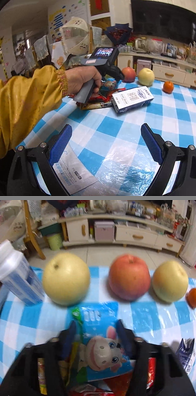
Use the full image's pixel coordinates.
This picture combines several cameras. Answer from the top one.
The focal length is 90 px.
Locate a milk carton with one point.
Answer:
(132, 98)

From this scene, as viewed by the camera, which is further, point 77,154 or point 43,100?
point 77,154

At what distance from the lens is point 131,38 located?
47.66 inches

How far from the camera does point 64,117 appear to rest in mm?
286

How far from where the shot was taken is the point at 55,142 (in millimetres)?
76

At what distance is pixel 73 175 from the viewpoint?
5.06 inches

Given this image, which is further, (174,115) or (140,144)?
(174,115)

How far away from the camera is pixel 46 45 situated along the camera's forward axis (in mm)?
1036

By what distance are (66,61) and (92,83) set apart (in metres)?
1.437

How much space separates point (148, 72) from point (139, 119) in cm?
22.2

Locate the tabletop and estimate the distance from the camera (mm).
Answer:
[182,120], 189 mm

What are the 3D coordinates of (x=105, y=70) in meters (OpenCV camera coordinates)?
(0.019, -0.073, 0.236)

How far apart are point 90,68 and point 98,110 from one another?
0.447 ft

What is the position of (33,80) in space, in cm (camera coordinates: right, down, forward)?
(-11.2, -2.9, 13.0)

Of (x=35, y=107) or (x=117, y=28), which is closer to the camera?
(x=35, y=107)

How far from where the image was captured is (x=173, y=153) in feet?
0.150

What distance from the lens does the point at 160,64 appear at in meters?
1.053

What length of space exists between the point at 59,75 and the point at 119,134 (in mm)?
190

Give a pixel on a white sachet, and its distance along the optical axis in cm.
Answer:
(75,175), 12.9 cm

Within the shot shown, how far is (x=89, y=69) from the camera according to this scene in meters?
0.211
